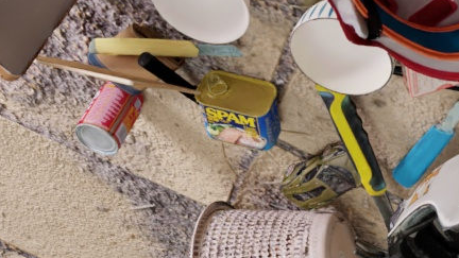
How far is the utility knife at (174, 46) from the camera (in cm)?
120.5
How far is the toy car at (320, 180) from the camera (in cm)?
130.7
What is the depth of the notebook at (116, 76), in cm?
119.0
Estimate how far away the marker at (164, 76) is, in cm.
124.6
